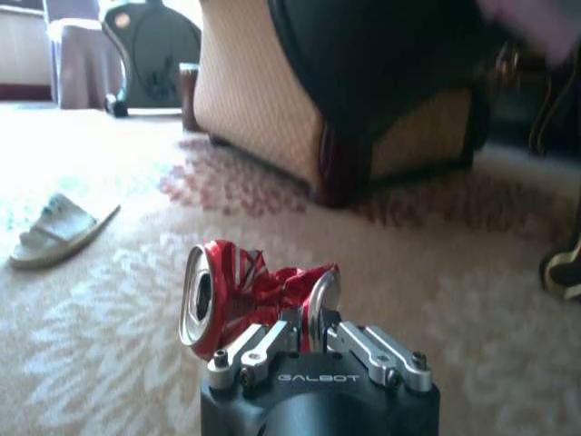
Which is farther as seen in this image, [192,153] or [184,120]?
[184,120]

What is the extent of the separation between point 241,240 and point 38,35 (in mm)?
2615

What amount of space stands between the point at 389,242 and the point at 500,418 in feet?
1.19

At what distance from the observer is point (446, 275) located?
56.4 cm

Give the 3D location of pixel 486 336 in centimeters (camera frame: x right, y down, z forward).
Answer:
(28.6, 12.9, 43.3)

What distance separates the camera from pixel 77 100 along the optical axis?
198.0 centimetres

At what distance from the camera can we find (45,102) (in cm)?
217.9

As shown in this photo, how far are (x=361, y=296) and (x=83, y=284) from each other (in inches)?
17.89

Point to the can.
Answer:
[250, 294]

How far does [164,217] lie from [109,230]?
0.374ft

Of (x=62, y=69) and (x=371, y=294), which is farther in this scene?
(x=62, y=69)

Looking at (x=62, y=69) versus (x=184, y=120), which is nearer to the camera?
(x=184, y=120)

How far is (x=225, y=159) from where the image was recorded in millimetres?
1140

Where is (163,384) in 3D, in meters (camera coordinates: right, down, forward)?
(-0.149, 0.141, 0.337)

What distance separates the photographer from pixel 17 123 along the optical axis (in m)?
1.48

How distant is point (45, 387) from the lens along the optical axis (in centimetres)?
32.6

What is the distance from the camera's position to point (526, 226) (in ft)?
2.58

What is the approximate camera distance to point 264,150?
0.93 m
